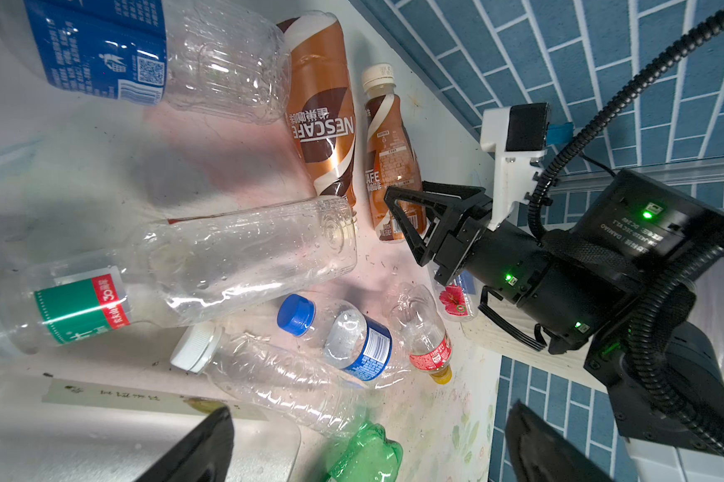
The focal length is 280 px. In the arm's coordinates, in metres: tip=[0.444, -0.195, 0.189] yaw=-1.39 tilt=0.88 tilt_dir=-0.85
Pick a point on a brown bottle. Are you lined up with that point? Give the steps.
Brown bottle: pixel (391, 161)
Spot straight below the gripper: (211, 324)
Offset right in the picture ~ 0.147 m
Offset up in the picture ~ 0.125 m
Picture right, in the arm's axes = (cos(yaw), sin(yaw)) = (cos(-1.39), sin(-1.39)) = (0.180, -0.984)
Picture up, in the arm's axes = (-sin(yaw), cos(yaw)) = (0.984, 0.180)
Move = offset right * picture right + offset up * picture up = 0.147 * (0.180, -0.984) + 0.125 * (0.984, 0.180) = (0.149, -0.122) m
Goal = tip + move = (0.444, -0.195) + (0.149, -0.122) = (0.593, -0.317) m
Length of the move = sqrt(0.149**2 + (-0.122)**2) = 0.193 m
Lined up (within 0.02 m)? 0.193 >= 0.02, so no
